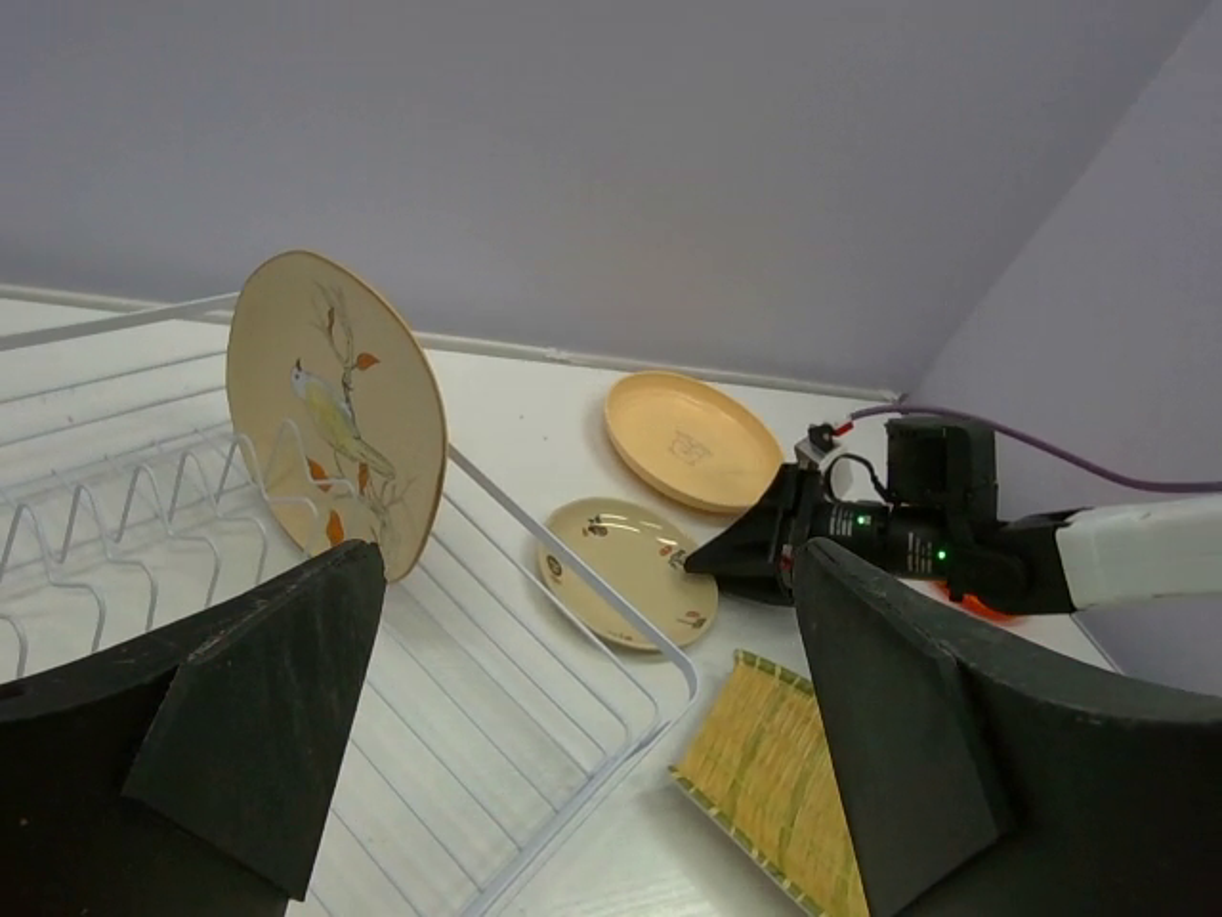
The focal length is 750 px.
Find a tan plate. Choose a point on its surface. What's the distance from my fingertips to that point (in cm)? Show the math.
Where the fingertips would meet: pixel (587, 550), depth ≈ 14.9 cm
Tan plate: pixel (325, 358), depth ≈ 44.3 cm
Ahead = object depth - fingertip depth = 44.3 - 14.9 = 29.4 cm
Right of the fingertips ≈ -16.7 cm
Down from the fingertips ≈ -8.2 cm
Straight-line distance = √(ahead² + right² + down²) = √(29.4² + (-16.7)² + (-8.2)²) = 34.8 cm
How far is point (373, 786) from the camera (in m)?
0.411
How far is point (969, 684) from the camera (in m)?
0.079
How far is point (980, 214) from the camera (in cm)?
87.6
